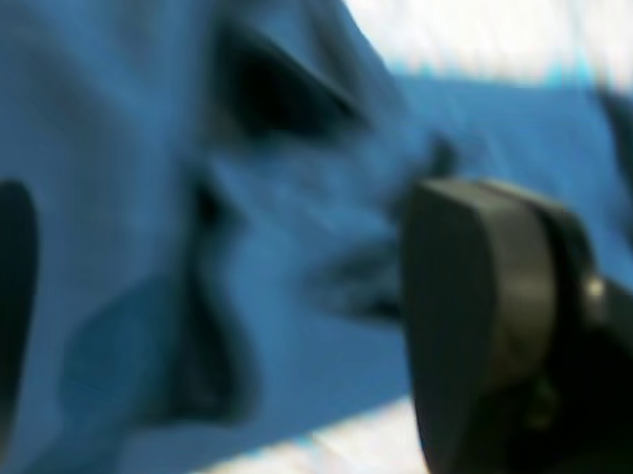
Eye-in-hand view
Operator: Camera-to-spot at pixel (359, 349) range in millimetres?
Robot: 265 mm
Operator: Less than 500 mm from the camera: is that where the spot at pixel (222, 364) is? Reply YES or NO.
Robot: YES
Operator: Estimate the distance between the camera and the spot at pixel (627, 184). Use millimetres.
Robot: 391 mm
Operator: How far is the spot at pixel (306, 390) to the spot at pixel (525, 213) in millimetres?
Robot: 175 mm
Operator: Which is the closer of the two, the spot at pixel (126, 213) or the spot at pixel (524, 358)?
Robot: the spot at pixel (524, 358)
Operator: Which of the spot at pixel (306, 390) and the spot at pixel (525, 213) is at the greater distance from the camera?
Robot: the spot at pixel (306, 390)
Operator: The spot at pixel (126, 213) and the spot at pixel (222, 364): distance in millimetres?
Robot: 59 mm
